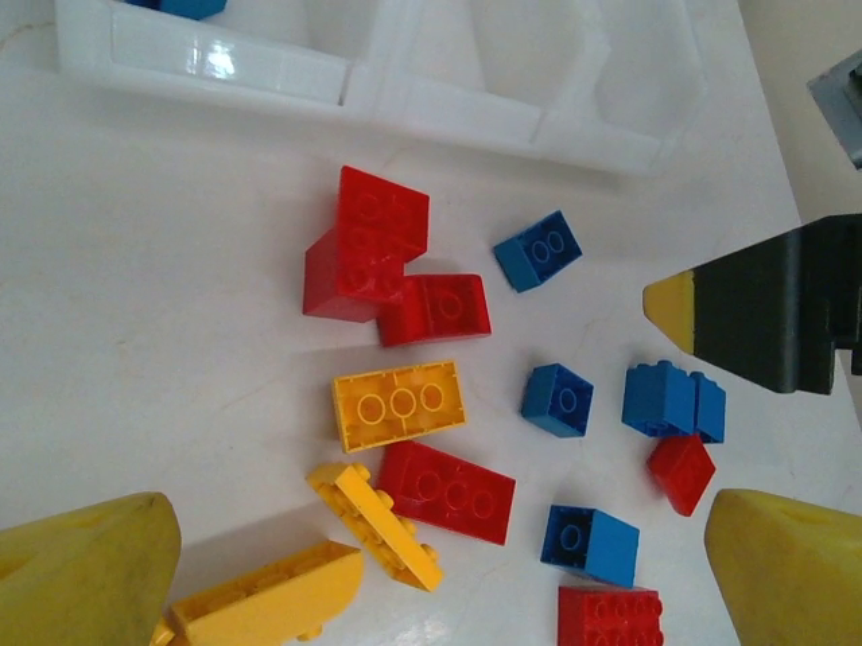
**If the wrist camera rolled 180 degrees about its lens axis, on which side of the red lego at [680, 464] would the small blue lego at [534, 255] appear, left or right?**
Right

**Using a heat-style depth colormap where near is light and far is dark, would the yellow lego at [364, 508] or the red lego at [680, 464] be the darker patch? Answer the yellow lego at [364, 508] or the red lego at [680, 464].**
The red lego

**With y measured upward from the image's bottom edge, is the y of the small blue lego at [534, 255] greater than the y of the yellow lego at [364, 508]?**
Yes

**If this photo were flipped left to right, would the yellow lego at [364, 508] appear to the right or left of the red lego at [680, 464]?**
Right

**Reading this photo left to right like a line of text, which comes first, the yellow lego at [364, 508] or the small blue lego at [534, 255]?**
The yellow lego

